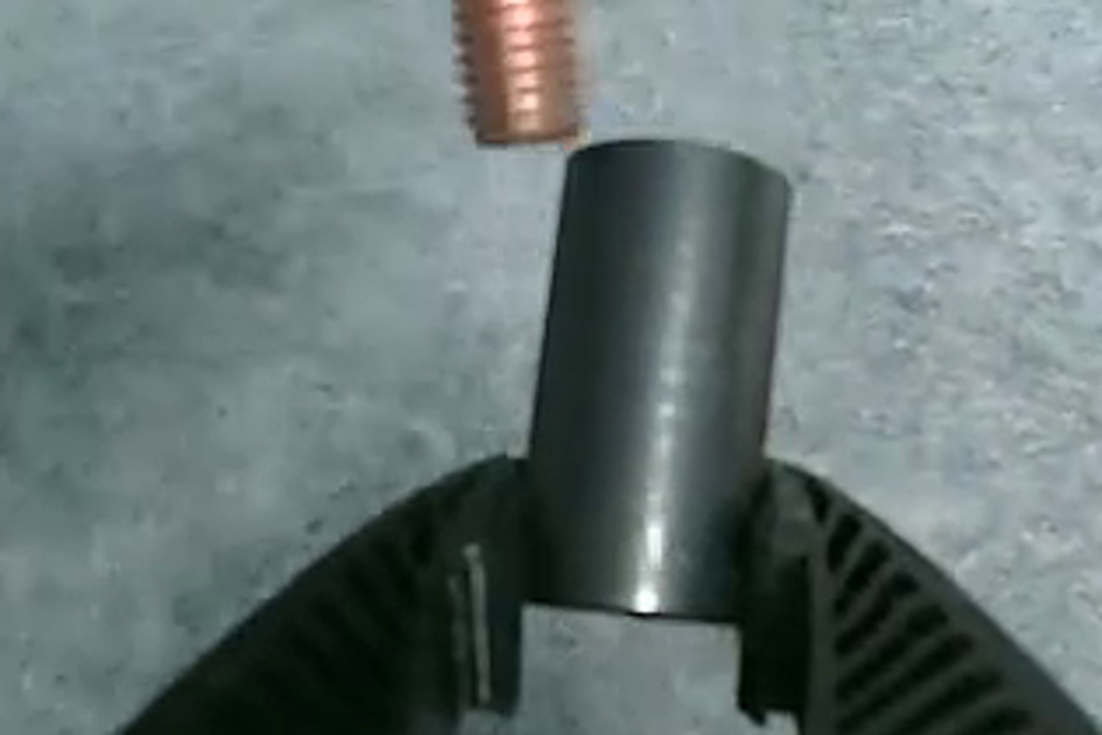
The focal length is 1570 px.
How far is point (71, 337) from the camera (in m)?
0.26
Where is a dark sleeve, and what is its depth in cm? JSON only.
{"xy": [659, 365], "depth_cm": 12.9}
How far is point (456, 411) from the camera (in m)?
0.26
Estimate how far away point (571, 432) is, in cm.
12.9
